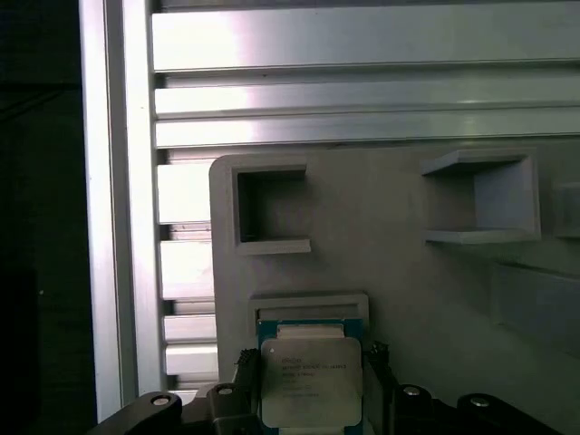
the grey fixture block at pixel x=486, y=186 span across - 4.8 cm
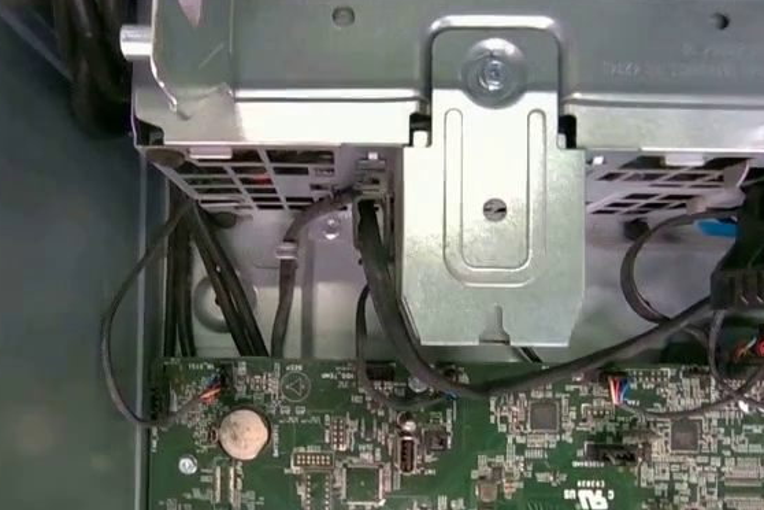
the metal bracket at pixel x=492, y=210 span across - 4.8 cm
